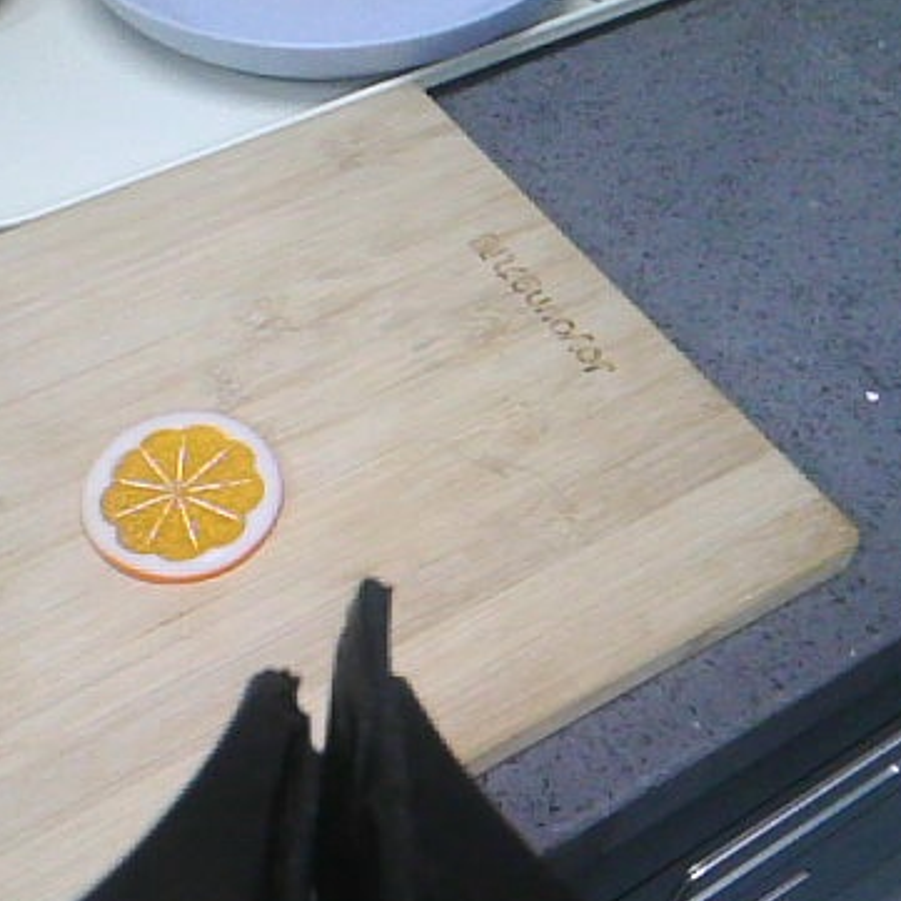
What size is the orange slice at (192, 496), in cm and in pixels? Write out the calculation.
Actual size ≈ 5.6 cm
Edge pixels: (86, 496), (280, 496)
Size in the image = 280 - 86 = 194 px
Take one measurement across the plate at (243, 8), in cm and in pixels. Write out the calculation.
Actual size ≈ 16.5 cm
Edge pixels: (116, 9), (542, 9)
Size in the image = 542 - 116 = 426 px
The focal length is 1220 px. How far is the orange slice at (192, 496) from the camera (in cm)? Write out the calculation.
Distance = focal length × actual size / size in the image = 1220 × 5.6 / 194 = 35.2 cm
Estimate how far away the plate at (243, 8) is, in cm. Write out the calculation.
Distance = focal length × actual size / size in the image = 1220 × 16.5 / 426 = 47.3 cm
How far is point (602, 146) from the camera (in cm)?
45.1
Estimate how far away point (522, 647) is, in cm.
32.3
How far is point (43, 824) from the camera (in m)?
0.296
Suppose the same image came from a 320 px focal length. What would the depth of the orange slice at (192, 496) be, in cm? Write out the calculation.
Distance = focal length × actual size / size in the image = 320 × 5.6 / 194 = 9.2 cm
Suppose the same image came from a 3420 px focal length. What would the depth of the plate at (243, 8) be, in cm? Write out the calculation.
Distance = focal length × actual size / size in the image = 3420 × 16.5 / 426 = 132.5 cm
